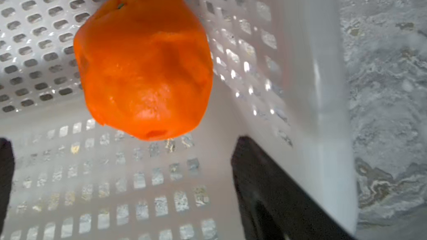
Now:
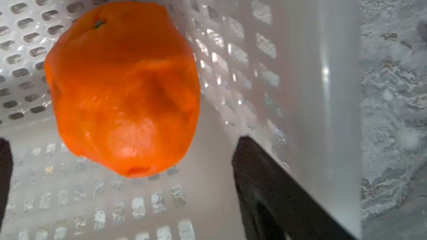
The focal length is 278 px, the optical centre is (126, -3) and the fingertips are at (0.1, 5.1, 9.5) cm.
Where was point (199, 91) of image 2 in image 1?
[211, 68]
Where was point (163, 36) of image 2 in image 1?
[177, 13]
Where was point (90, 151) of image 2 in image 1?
[113, 114]
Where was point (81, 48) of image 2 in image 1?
[105, 24]
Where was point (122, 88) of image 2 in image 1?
[141, 55]
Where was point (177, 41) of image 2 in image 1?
[190, 18]
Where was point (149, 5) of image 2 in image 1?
out of view
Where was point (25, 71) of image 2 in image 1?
[55, 56]
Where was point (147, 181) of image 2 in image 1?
[164, 152]
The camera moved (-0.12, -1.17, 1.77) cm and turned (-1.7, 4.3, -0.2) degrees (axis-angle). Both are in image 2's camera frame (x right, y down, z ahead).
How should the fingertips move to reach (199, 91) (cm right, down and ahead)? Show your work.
In image 1: (211, 68)
Lens distortion: small
Corrected for the turn = (211, 68) rotated by (1.7, -4.3, 0.2) degrees = (188, 58)
Shift in y = 58 - 91 = -33 px
Pixels from centre = 58 - (-3) = 61 px
Depth = (focal length * move down - pixels from centre * move ahead) / shift = (278 * (-1.17) - 61 * 1.77) / (-33) = (-325.26 - 107.97) / (-33) = -433.23 / (-33) = 13.1 cm
Right of the camera: about 3.4 cm
Down from the camera: about 4.2 cm
From the fingertips = (right, down, depth) - fingertips = (3.4, 4.2, 13.1) - (0.1, 5.1, 9.5) = (3.3, -0.9, 3.6) cm
If I closed now, would that point be between the fingertips? no
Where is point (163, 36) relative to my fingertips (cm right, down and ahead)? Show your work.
In image 1: (177, 13)
Lens distortion: small
Corrected for the turn = (177, 13) rotated by (1.7, -4.3, 0.2) degrees = (156, 5)
Shift in y = 5 - 36 = -31 px
Pixels from centre = 5 - (-3) = 8 px
Depth = (focal length * move down - pixels from centre * move ahead) / shift = (278 * (-1.17) - 8 * 1.77) / (-31) = (-325.26 - 14.16) / (-31) = -339.42 / (-31) = 10.9 cm
Right of the camera = (x - centre x) * depth / focal length = (163 - 126) * 10.9 / 278 = 1.5 cm
Down from the camera = (y - centre y) * depth / focal length = (36 - (-3)) * 10.9 / 278 = 1.5 cm
From the fingertips = (right, down, depth) - fingertips = (1.5, 1.5, 10.9) - (0.1, 5.1, 9.5) = (1.4, -3.6, 1.4) cm
If I closed now, would that point be between the fingertips? no
